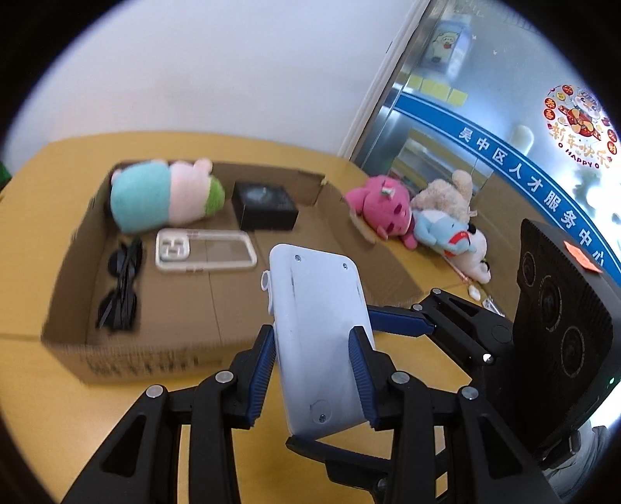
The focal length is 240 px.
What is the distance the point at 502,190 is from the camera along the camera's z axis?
0.568 meters

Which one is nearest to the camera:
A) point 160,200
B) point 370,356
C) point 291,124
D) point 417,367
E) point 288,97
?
point 370,356

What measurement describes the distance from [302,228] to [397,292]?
22.3 cm

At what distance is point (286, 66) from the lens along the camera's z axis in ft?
2.157

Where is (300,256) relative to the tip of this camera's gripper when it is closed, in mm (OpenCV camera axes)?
(-6, -41, 4)

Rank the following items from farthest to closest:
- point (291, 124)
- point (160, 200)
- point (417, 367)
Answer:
point (291, 124)
point (417, 367)
point (160, 200)

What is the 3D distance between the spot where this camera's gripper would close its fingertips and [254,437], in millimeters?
161

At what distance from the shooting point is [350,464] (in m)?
0.077

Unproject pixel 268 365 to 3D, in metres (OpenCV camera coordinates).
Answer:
(-0.019, 0.043, 0.098)

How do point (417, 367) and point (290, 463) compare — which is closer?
point (290, 463)

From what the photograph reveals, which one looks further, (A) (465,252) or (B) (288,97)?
(B) (288,97)

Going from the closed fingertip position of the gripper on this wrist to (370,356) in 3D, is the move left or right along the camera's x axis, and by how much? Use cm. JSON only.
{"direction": "right", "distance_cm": 2.4}

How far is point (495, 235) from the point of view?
2.017 feet

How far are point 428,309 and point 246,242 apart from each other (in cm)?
30.3

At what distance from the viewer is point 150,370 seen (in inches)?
7.05

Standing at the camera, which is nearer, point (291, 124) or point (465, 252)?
point (465, 252)

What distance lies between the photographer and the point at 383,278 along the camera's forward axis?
39.1cm

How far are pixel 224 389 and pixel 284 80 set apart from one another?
3.235ft

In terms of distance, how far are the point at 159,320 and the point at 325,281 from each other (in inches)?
8.53

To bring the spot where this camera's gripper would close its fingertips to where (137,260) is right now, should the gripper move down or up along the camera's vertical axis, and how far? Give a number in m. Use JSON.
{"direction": "up", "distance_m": 0.044}

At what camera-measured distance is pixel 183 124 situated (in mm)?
674

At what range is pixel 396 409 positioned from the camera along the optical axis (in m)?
0.066

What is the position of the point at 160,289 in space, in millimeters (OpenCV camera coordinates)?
(-194, 29, 261)

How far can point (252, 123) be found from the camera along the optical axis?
79.8cm

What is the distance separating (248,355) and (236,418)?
3.1 centimetres

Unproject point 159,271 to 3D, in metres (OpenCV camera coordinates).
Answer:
(-0.207, 0.005, 0.278)

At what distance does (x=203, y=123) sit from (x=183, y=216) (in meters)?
0.631
